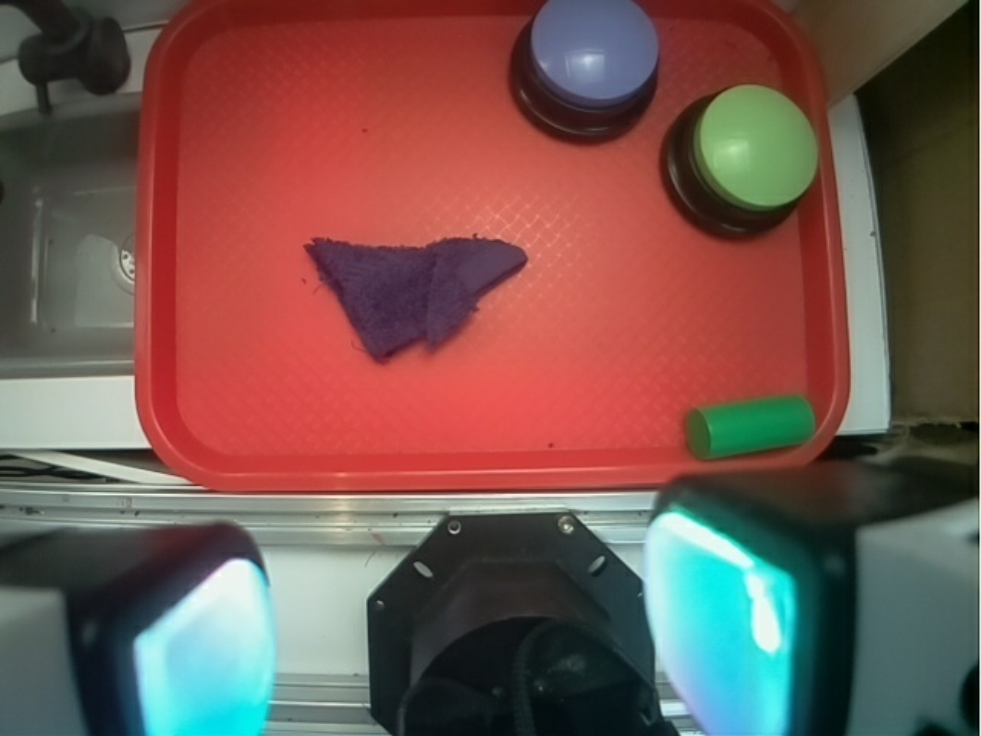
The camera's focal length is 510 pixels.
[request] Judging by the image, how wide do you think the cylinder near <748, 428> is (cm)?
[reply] 2.8 cm
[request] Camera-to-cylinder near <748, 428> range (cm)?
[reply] 26.8 cm
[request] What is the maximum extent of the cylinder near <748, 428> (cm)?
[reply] 7.1 cm
